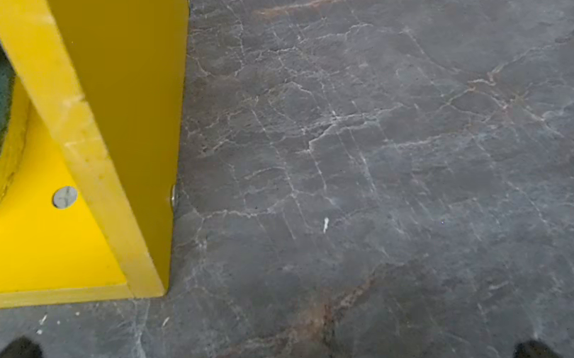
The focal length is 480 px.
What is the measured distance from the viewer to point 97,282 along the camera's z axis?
18.0 centimetres

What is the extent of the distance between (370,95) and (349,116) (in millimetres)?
18

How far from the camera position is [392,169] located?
0.22 metres

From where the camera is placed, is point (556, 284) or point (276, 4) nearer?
point (556, 284)

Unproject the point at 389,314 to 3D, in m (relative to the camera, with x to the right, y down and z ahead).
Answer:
(0.038, 0.045, 0.189)

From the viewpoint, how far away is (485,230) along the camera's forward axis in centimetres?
20.7

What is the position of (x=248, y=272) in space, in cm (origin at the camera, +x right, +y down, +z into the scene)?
(-1.6, 3.3, 19.6)

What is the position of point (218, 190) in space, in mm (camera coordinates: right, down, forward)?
(-31, 3, 214)

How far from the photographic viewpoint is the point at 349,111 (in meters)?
0.24

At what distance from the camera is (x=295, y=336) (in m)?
0.18

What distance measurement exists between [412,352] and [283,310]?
4.8 cm

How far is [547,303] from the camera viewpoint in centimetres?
19.3

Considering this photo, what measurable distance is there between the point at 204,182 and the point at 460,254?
11.1cm

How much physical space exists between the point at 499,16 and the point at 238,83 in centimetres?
16.4

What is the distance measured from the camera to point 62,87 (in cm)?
9.7

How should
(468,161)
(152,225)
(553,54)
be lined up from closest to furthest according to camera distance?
(152,225) < (468,161) < (553,54)

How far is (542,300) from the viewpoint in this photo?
0.19m

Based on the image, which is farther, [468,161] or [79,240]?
[468,161]

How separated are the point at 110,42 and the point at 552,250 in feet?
0.61

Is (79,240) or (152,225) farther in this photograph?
(79,240)

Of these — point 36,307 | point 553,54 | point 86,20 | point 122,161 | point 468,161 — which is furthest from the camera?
point 553,54

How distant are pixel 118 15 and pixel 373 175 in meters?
0.13

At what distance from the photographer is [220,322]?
18.7 cm
